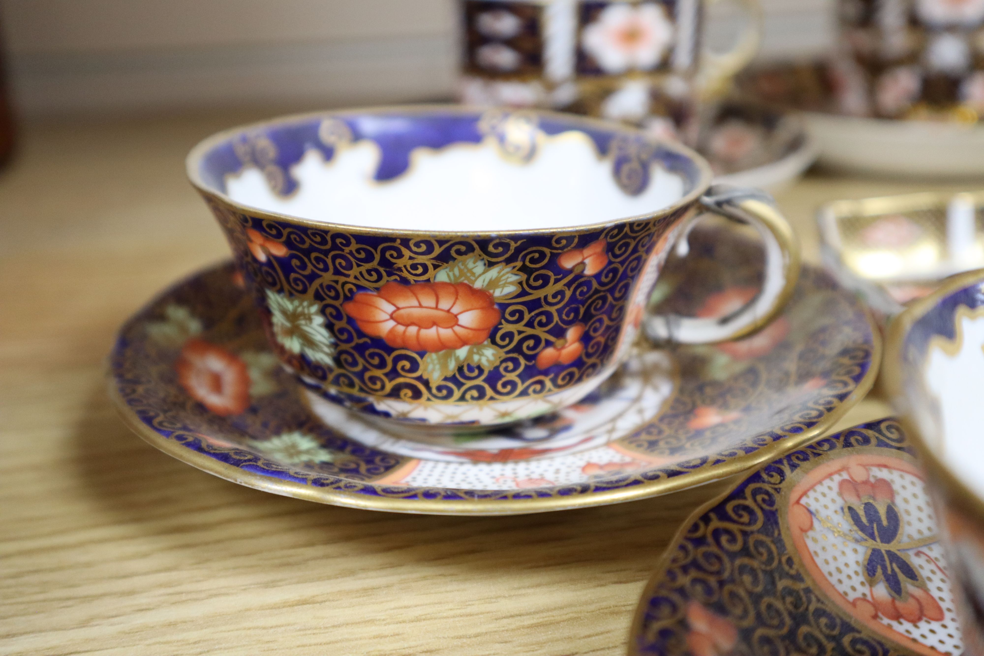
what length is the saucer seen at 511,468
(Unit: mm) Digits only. 138
